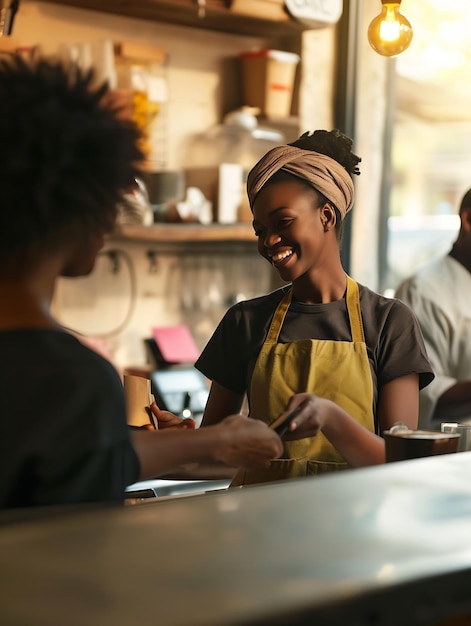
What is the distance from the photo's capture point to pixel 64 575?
29.3 inches

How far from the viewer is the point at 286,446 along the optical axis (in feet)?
5.58

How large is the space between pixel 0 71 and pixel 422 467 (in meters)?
0.66

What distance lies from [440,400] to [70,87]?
5.69 feet

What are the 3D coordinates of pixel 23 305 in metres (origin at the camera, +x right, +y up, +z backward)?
(-0.22, 0.01, -1.02)

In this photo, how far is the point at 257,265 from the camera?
412 centimetres

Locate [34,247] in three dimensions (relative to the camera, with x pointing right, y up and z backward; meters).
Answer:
(-0.21, 0.07, -1.03)

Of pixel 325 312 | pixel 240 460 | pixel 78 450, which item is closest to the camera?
pixel 78 450

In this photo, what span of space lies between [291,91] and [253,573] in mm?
3437

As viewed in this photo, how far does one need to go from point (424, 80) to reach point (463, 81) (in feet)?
0.56

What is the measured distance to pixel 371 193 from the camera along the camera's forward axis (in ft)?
13.7

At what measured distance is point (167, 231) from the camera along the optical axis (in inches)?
139

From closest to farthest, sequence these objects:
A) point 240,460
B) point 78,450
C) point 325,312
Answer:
point 78,450
point 240,460
point 325,312

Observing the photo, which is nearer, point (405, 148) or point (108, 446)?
point (108, 446)

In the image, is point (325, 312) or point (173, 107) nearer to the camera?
point (325, 312)

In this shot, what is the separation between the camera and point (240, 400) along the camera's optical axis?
6.06 feet

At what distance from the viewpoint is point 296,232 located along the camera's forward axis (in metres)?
1.74

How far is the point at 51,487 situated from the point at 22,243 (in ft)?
0.85

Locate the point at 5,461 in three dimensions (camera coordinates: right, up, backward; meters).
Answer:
(-0.23, -0.15, -0.95)

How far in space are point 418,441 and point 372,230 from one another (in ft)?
9.51

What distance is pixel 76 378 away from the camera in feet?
3.21

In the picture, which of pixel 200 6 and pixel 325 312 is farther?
pixel 200 6

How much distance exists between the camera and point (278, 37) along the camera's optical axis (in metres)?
4.10
